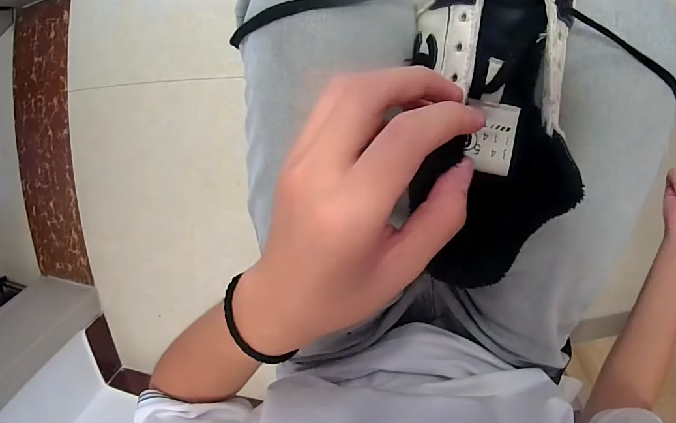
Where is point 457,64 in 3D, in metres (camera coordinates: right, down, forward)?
(0.056, -0.070, 0.178)

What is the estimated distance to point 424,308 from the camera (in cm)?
38.6

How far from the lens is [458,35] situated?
0.576ft

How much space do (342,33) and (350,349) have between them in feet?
0.94

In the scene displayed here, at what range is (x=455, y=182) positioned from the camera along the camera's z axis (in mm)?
169

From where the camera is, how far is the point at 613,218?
0.22 m

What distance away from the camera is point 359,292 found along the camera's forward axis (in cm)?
17.5

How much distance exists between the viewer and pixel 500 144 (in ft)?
0.67

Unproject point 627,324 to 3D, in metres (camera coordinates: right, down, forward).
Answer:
(0.320, 0.130, 0.352)

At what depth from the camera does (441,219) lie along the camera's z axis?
17.1cm

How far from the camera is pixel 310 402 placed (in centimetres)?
28.6

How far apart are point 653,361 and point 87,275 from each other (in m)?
1.24

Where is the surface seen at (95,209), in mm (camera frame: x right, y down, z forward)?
(-624, -4, 898)

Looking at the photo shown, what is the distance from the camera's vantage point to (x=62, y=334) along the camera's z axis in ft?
2.89

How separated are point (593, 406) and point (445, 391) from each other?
19.5cm
